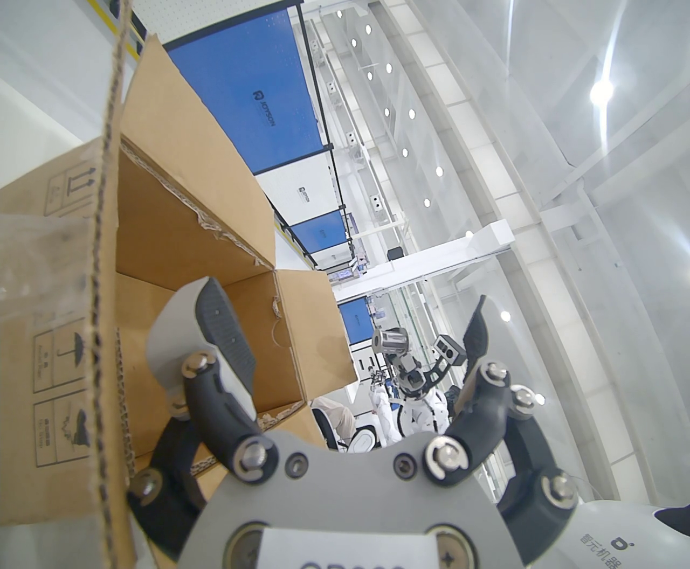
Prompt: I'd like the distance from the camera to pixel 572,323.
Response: 426.5 cm.

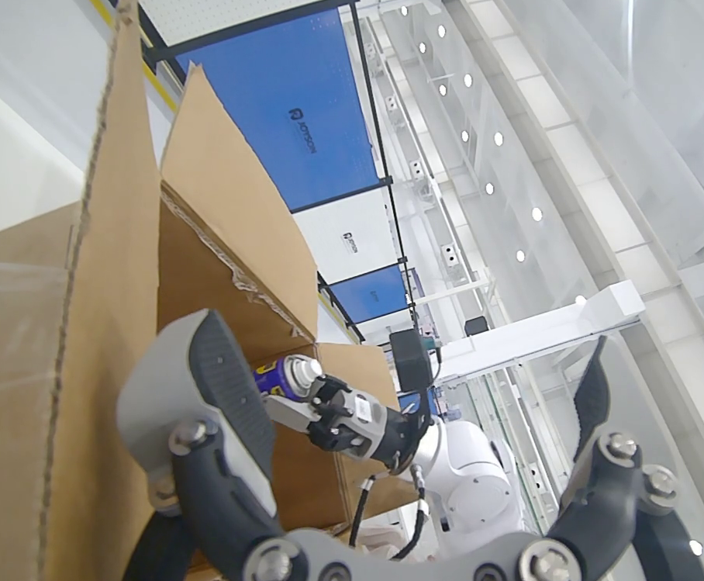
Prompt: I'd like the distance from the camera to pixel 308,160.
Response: 286.4 cm.

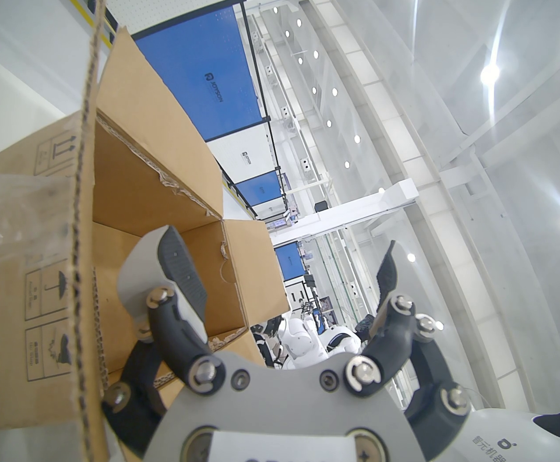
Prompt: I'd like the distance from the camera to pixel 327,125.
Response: 727.4 cm.

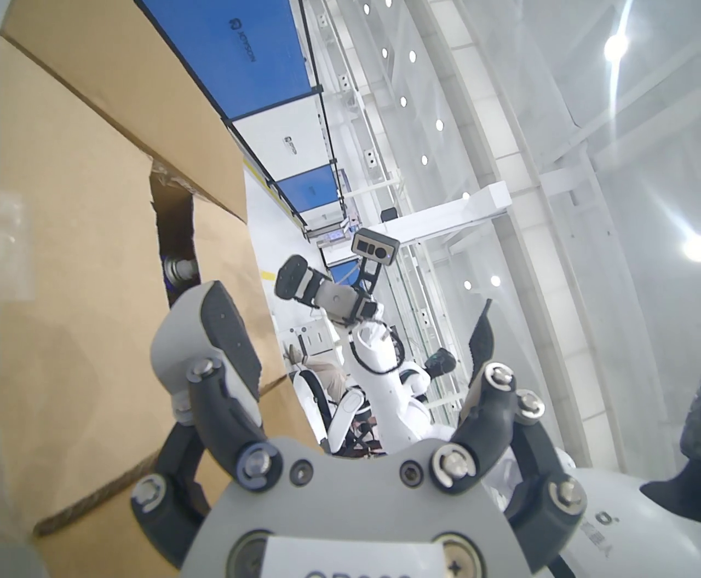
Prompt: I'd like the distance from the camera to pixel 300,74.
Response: 229.7 cm.

